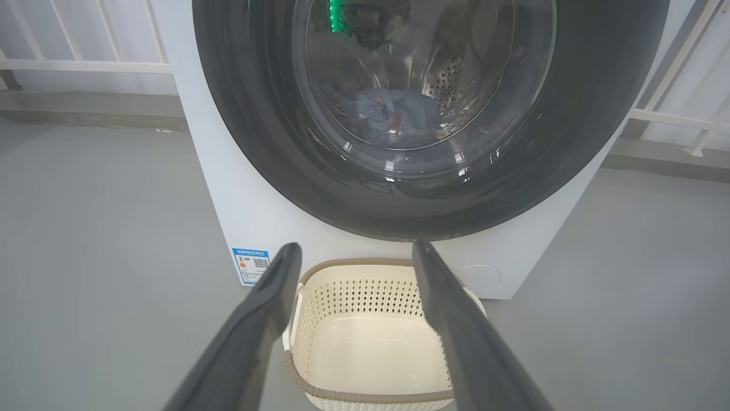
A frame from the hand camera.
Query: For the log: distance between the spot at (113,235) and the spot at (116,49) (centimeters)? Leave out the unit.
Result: 66.1
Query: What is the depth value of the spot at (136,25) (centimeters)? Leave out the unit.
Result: 83.6
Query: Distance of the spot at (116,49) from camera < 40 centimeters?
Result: no
